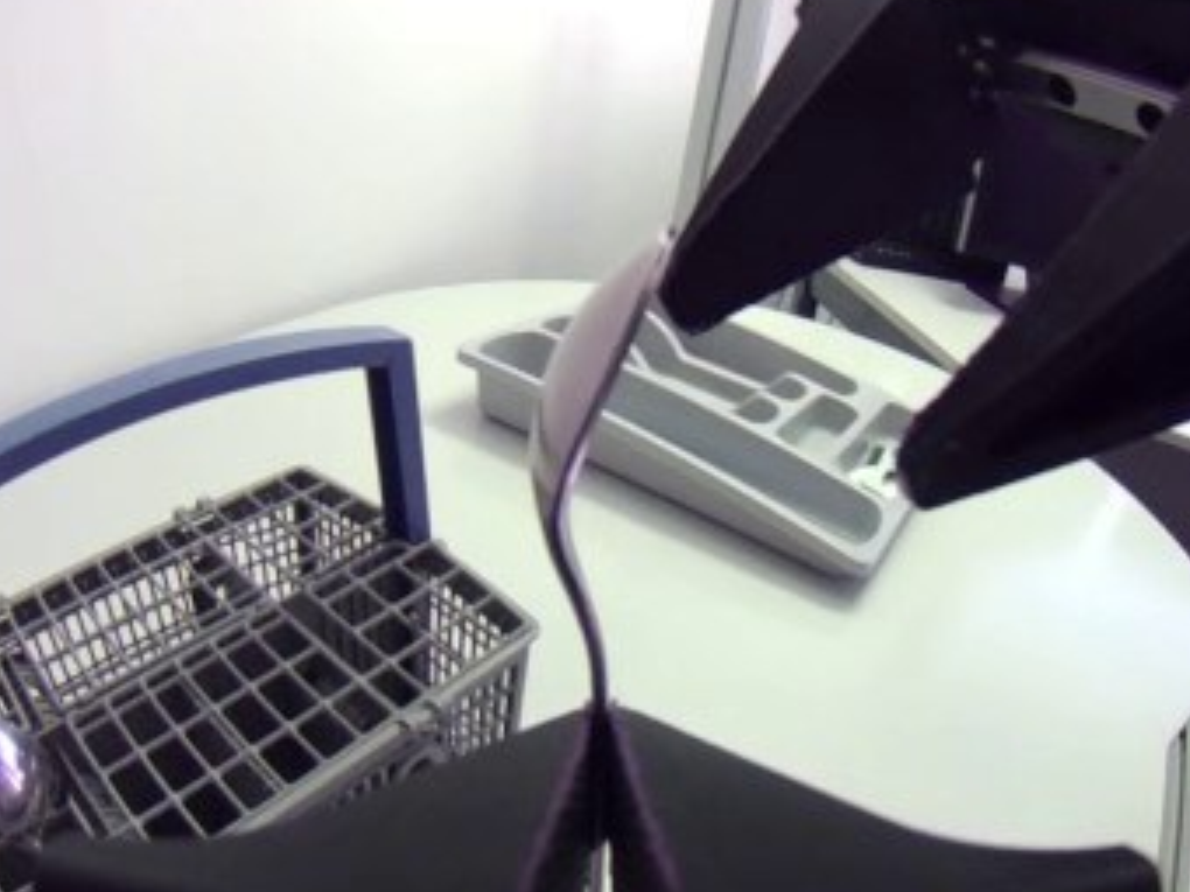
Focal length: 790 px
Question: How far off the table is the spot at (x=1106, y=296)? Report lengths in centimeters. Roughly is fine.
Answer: 30

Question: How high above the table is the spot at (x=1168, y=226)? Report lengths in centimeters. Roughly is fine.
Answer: 31

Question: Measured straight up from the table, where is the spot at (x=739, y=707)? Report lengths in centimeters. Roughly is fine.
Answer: 0

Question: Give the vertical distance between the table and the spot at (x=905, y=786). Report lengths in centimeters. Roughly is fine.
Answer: 0

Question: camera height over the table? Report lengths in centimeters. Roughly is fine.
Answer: 31

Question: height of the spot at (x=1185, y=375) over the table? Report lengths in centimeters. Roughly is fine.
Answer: 29

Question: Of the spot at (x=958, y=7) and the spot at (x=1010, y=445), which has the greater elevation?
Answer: spot at (x=958, y=7)

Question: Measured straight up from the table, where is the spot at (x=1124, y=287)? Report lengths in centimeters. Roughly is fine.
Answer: 30

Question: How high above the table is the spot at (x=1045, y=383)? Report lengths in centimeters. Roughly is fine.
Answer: 28

